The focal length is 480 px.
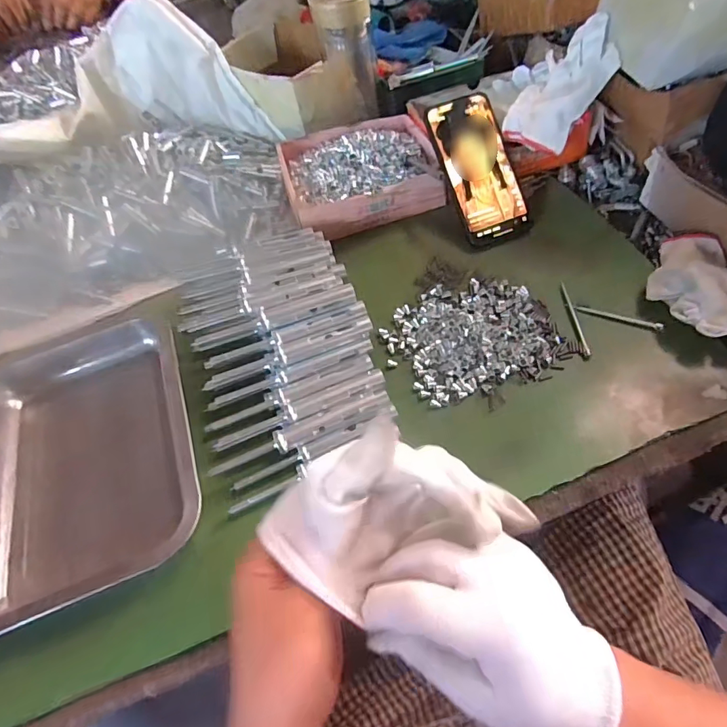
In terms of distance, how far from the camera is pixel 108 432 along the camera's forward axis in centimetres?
47.3

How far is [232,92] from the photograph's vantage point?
659 mm

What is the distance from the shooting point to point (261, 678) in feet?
0.755

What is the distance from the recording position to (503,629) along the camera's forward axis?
0.705 ft

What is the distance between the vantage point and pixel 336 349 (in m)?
0.435

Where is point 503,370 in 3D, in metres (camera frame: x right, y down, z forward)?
(0.128, 0.006, 0.422)

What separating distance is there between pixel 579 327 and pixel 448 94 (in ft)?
1.202

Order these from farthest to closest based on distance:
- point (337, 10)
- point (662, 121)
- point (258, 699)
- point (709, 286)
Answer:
point (337, 10), point (662, 121), point (709, 286), point (258, 699)

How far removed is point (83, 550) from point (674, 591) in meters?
0.517

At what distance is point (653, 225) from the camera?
1.622 feet

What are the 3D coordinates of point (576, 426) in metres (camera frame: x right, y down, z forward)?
(0.184, 0.054, 0.393)

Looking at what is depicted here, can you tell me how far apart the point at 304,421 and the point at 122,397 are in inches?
8.07

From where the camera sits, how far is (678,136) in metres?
0.473

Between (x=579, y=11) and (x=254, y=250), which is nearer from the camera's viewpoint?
(x=254, y=250)

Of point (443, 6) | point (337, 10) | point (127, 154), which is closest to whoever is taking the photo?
point (337, 10)

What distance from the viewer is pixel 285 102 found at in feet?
2.077

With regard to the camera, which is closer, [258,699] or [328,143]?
[258,699]

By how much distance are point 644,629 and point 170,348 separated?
19.45 inches

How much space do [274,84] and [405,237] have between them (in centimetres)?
27.3

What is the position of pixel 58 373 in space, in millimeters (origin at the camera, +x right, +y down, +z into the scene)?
(-297, 10, 504)

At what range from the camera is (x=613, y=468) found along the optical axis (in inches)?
14.41

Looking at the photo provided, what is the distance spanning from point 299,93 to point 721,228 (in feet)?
1.663

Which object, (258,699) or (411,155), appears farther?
(411,155)
